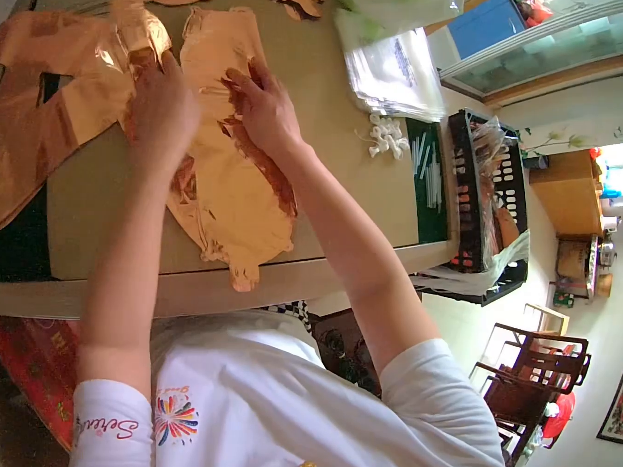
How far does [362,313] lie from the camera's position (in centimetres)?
31.8

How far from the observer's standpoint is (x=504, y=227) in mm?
722

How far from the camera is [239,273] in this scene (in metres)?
0.36

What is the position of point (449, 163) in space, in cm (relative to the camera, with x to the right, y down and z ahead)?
(30.5, -15.0, 55.9)

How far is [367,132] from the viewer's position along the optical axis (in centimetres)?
47.3

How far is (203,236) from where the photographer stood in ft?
1.12

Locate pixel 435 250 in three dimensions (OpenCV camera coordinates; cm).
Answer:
(25.7, 3.5, 55.0)

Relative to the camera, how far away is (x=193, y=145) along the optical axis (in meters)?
0.33

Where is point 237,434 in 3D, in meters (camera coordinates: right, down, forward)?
(-0.063, 0.187, 0.210)

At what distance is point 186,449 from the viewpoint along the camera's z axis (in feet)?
0.55

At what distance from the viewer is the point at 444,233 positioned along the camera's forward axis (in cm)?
54.8

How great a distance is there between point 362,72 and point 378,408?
489 millimetres

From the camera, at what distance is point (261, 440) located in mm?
209
